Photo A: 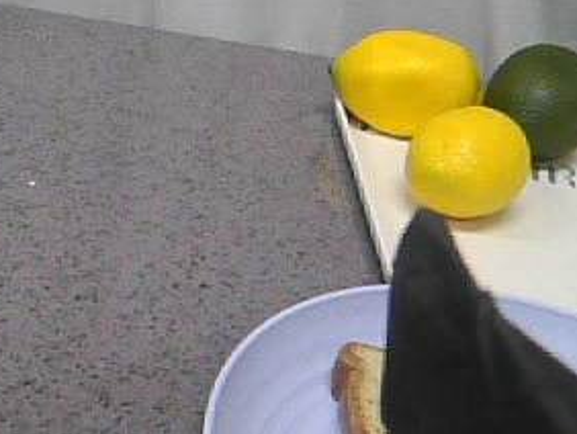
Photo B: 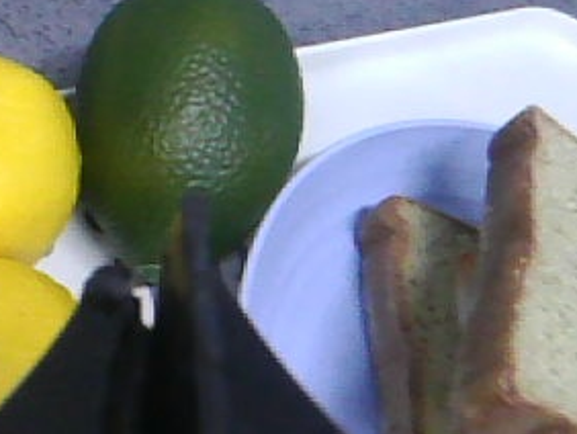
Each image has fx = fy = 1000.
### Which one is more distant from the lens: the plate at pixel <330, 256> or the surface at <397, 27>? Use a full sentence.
Of the plate at pixel <330, 256> and the surface at <397, 27>, the one with the larger depth is the surface at <397, 27>.

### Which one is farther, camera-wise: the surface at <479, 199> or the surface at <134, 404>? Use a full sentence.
Between the surface at <479, 199> and the surface at <134, 404>, the object deeper in the scene is the surface at <479, 199>.

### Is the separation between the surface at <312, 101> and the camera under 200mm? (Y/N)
N

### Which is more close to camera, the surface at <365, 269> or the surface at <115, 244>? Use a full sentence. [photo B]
Comparing the surface at <365, 269> with the surface at <115, 244>, the nearer to the camera is the surface at <115, 244>.

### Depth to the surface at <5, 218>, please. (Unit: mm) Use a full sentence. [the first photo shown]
The camera depth at the surface at <5, 218> is 456mm.

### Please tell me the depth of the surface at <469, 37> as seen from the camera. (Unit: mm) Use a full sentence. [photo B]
In camera coordinates, the surface at <469, 37> has a depth of 432mm.

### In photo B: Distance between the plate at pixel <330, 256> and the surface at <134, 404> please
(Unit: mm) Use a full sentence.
As the crow flies, the plate at pixel <330, 256> to the surface at <134, 404> is 214mm.

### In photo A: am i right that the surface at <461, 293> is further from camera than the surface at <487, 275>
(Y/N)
N

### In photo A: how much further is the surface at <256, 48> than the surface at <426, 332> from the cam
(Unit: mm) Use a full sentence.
The extra depth of the surface at <256, 48> over the surface at <426, 332> is 636mm.

